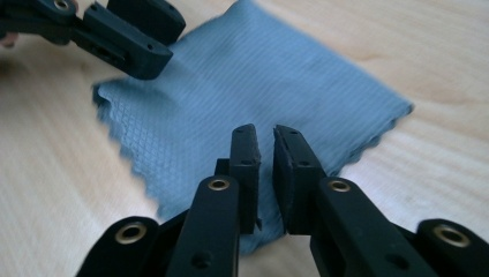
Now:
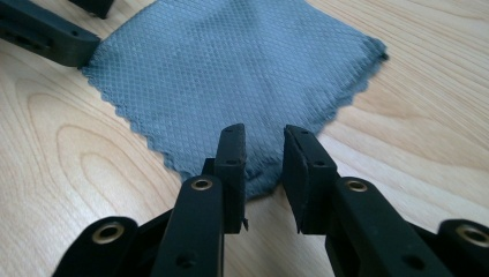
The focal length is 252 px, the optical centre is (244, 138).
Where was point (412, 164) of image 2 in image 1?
[470, 146]
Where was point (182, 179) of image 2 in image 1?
hidden
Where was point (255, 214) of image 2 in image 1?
hidden
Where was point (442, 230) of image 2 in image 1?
on the gripper
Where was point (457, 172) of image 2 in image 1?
out of view
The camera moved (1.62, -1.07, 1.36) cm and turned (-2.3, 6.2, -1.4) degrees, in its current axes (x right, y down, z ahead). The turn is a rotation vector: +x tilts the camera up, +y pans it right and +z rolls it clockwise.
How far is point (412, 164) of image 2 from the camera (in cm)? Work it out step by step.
Same point in image 1: (470, 146)
Lens distortion: small
With the camera's turn undone = (470, 146) rotated by (2.3, -6.2, 1.4) degrees = (425, 140)
Disparity in y = 140 - 164 = -24 px
Pixels from centre = 140 - 138 = 2 px
Depth = (focal length · move down - pixels from centre · move ahead) / disparity = (252 · (-1.07) - 2 · 1.36) / (-24) = (-269.64 - 2.72) / (-24) = -272.36 / (-24) = 11.3 cm
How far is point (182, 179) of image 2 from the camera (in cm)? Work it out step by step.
Same point in image 1: hidden, so can't triangulate
Depth by eye ≈ 11.1 cm
